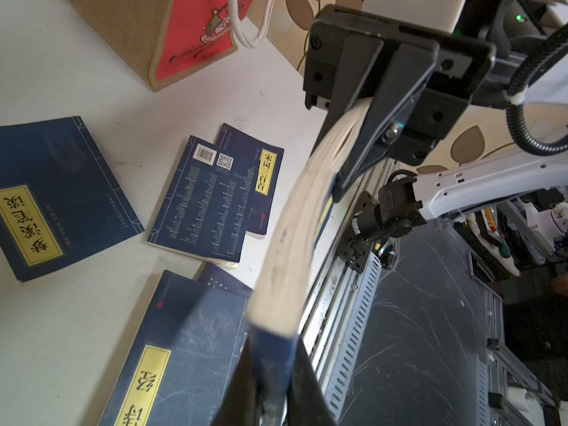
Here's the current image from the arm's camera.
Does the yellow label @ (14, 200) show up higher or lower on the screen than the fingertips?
higher

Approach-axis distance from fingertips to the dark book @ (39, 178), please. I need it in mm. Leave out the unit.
213

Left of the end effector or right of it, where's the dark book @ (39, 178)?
left

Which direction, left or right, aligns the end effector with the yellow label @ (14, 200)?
left

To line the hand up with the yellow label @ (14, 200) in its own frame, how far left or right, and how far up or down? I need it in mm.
296 left, 22 down

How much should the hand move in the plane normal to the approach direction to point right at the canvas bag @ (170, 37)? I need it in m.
0.158 left, 0.146 up

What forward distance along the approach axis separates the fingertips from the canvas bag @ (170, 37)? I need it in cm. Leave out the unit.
36.9

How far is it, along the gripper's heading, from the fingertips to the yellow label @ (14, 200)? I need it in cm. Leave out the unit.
18.4

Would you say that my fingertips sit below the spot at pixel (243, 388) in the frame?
no

